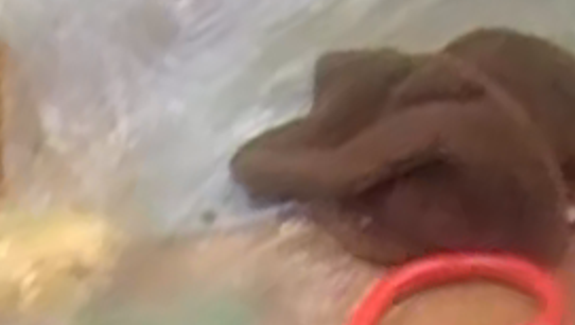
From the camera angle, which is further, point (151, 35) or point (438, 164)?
point (151, 35)

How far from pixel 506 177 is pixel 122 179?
0.161m

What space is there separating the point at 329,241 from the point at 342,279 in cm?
1.9

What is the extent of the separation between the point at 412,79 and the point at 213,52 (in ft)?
0.323

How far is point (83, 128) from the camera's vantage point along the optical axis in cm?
56.2

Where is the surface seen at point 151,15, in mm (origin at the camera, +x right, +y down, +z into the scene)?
(-61, -66, 609)

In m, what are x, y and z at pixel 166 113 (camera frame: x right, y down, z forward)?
(-0.054, -0.022, 0.603)

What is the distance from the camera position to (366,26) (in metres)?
0.636

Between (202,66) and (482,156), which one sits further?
(202,66)

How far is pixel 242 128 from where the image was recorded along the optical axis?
24.00 inches

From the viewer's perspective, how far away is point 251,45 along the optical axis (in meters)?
0.603

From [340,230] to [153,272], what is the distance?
81 mm

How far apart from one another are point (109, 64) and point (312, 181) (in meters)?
0.104

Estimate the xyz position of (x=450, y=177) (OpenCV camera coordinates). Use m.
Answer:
(0.065, 0.006, 0.537)

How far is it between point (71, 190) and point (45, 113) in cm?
3.4

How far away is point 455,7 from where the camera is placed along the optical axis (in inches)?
24.47

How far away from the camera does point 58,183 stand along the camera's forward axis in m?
0.560

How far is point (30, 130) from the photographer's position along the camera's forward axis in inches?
22.38

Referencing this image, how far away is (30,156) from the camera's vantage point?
1.851 ft

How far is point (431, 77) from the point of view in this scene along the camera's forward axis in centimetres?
56.9

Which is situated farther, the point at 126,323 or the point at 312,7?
the point at 312,7
